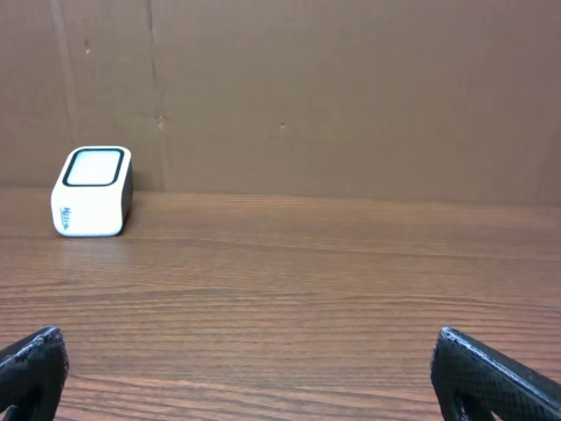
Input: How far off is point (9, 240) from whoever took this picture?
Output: About 18.3 inches
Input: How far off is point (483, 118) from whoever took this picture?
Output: About 23.6 inches
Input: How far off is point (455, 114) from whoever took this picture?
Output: About 23.4 inches
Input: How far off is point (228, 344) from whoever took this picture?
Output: About 13.3 inches
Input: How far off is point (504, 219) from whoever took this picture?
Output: About 24.1 inches
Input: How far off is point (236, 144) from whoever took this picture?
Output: About 23.8 inches
